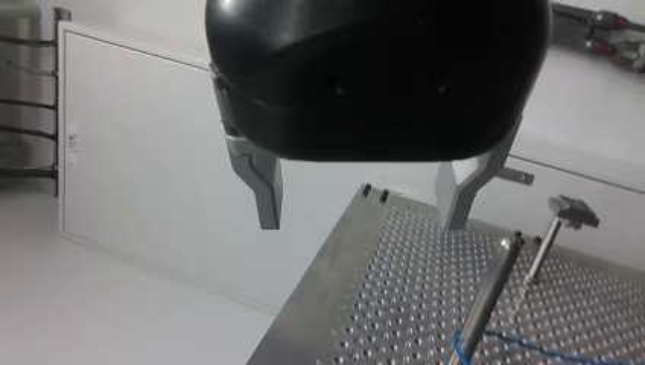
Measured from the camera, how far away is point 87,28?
132.0 centimetres

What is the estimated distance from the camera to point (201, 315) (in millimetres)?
1377

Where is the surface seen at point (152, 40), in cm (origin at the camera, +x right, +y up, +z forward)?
(-50.5, 45.3, 134.1)

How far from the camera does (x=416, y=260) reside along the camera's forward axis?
21.86 inches

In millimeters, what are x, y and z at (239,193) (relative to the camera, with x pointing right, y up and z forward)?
(-258, 9, 1350)

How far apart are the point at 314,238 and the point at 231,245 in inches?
10.48

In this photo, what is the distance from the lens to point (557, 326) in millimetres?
493

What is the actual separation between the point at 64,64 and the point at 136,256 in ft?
2.03

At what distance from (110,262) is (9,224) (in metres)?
0.39

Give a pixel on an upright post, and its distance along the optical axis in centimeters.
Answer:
(487, 300), 25.8 centimeters

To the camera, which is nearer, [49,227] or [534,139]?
[534,139]

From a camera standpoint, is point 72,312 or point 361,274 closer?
point 361,274

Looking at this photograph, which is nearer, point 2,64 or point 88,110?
point 88,110

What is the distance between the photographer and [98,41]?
130.7 cm

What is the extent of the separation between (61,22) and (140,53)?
0.28 meters

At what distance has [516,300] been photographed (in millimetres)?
523

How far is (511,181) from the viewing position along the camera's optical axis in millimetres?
1140

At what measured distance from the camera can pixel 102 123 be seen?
1.39 metres
